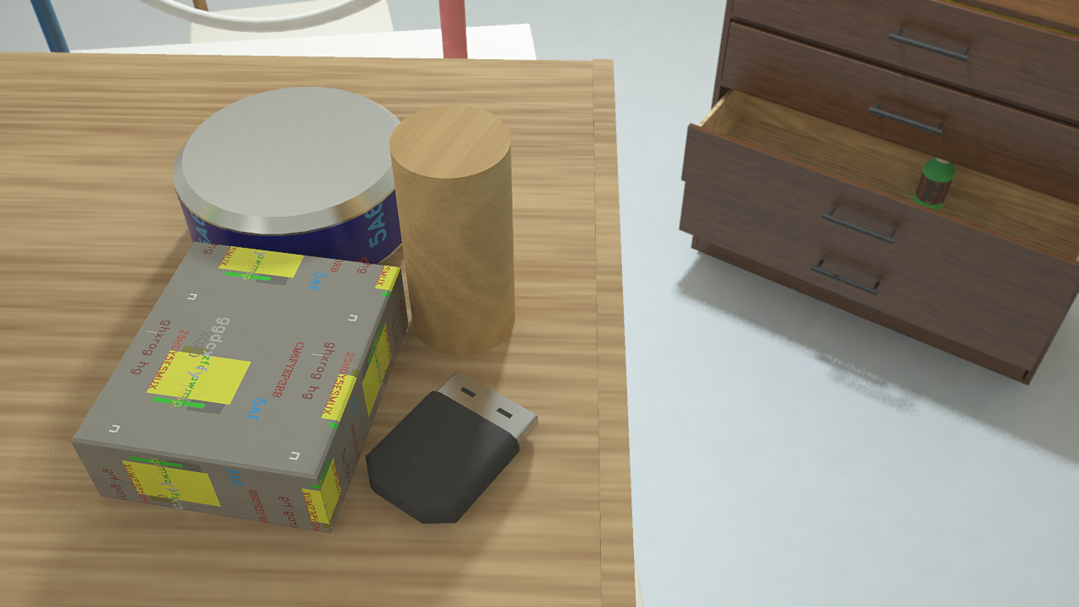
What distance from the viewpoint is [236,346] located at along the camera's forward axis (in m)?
0.306

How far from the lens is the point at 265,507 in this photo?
28.9cm

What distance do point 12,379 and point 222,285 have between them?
8.0 centimetres

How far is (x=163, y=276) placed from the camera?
36.8cm

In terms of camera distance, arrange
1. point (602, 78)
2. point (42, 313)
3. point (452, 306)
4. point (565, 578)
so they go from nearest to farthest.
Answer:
point (565, 578) → point (452, 306) → point (42, 313) → point (602, 78)

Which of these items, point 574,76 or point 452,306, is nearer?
point 452,306

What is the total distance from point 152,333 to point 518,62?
22.6cm

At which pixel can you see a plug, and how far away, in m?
(448, 450), 0.303 m

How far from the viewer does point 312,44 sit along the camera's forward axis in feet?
4.352

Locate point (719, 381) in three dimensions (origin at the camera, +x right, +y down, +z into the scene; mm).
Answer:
(377, 164, 2124)

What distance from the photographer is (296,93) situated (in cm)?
38.8

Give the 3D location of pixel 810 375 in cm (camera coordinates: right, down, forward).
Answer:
(57.1, 15.2, 213.5)

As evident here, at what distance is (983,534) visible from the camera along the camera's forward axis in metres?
1.867

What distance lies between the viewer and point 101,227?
1.271ft

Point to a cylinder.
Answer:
[456, 226]

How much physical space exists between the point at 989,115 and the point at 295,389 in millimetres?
1763

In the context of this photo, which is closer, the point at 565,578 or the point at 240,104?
the point at 565,578

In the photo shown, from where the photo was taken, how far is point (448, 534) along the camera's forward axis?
11.56 inches

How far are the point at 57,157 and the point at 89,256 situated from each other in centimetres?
6.8
